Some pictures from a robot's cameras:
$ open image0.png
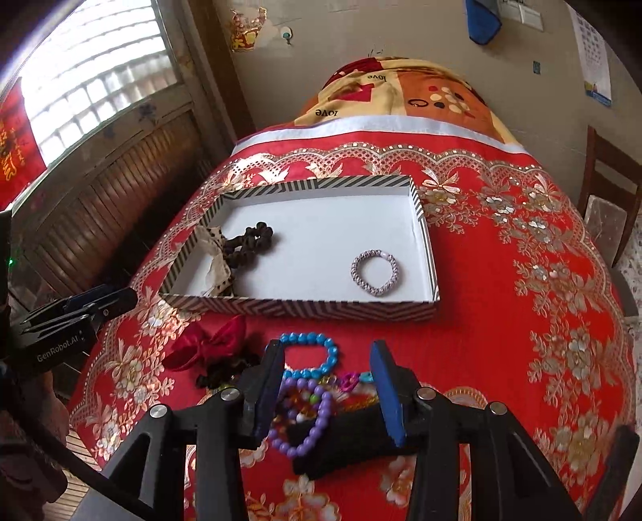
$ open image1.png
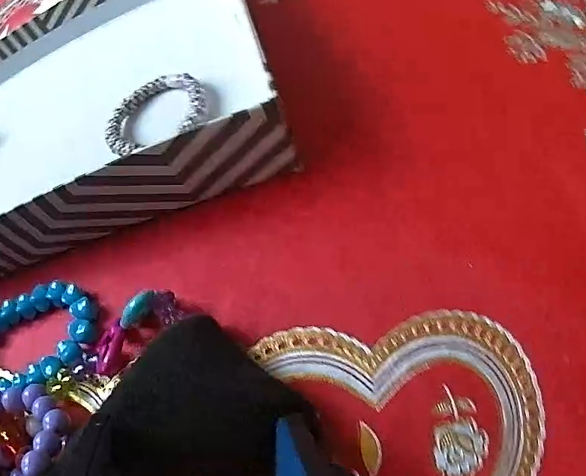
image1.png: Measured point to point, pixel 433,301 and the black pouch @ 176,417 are 3 inches apart.
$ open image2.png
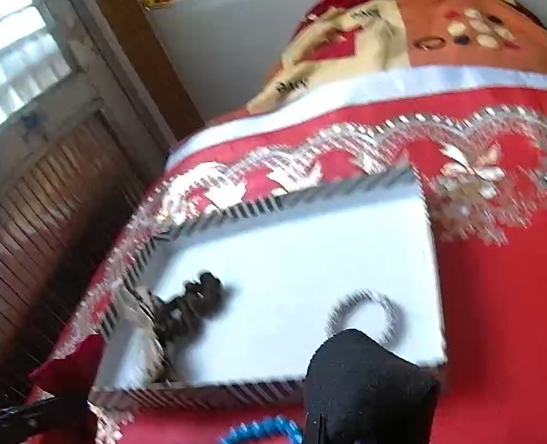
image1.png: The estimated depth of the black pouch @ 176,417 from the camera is 4 inches.
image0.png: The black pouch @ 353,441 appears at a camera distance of 6 inches.
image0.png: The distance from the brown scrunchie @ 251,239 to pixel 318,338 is 7 inches.
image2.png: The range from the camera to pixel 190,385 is 10 inches.
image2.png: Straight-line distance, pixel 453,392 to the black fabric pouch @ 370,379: 6 inches.
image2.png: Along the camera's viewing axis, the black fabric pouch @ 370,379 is 4 inches out.
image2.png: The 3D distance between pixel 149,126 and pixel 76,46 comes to 11 inches.
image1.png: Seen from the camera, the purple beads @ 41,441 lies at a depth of 4 inches.
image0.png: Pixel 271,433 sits 7 inches from the camera.
